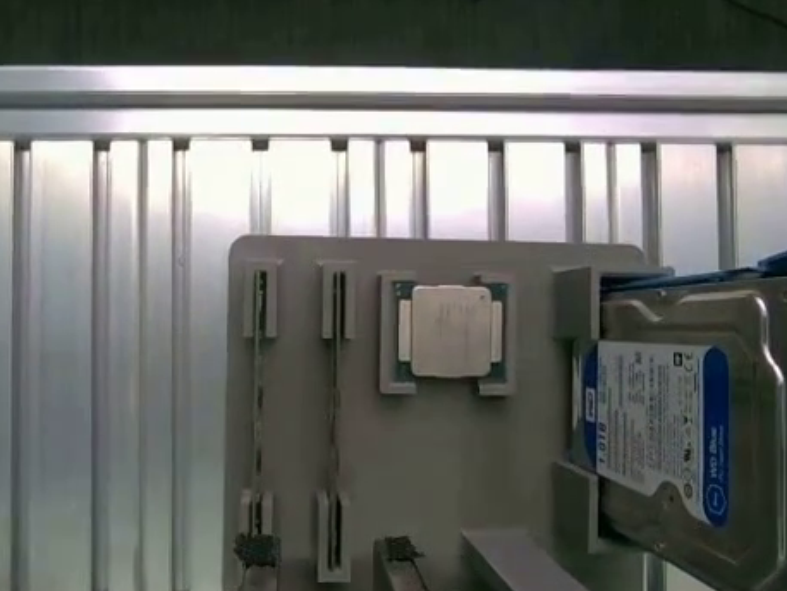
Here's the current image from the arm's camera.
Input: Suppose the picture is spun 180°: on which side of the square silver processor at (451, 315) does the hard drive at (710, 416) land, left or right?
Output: Left
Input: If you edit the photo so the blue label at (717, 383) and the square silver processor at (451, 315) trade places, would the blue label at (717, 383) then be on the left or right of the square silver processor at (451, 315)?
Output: Left
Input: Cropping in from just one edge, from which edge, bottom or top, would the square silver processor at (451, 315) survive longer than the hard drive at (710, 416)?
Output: Bottom
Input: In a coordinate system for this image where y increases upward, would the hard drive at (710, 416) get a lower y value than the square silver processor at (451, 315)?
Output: Yes
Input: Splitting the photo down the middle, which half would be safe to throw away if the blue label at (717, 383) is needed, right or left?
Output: Left
